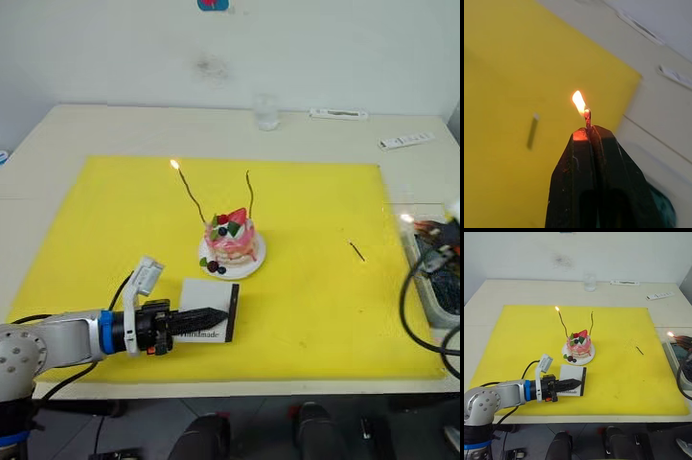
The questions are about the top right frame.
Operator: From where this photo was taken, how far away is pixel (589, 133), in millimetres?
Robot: The estimated depth of pixel (589, 133) from the camera is 89 millimetres.
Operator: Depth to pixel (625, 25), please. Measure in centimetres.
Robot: In camera coordinates, pixel (625, 25) has a depth of 59.3 centimetres.
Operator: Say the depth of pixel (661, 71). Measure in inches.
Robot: The camera sees pixel (661, 71) at a depth of 20.2 inches.
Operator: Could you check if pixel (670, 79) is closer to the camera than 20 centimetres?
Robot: No
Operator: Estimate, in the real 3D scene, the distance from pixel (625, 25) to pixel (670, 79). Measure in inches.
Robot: Going straight from pixel (625, 25) to pixel (670, 79) covers 9.2 inches.
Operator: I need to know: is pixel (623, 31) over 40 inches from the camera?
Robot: No
